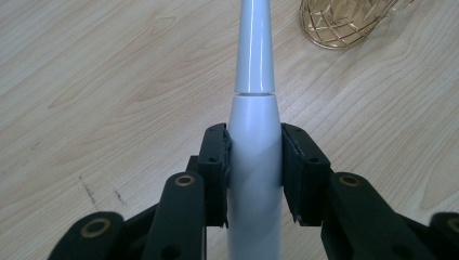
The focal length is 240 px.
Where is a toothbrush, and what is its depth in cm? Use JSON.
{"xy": [253, 126], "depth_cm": 9.0}
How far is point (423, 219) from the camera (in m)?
0.182
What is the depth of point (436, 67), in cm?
21.3
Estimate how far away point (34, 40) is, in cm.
25.5
